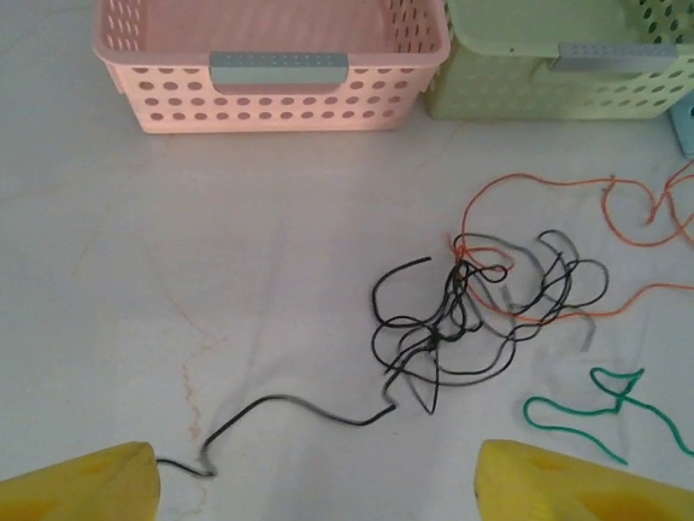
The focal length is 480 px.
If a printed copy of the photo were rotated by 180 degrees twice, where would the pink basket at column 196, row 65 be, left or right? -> left
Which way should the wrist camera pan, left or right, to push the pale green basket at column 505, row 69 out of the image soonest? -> left
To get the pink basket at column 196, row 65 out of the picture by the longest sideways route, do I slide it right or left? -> right
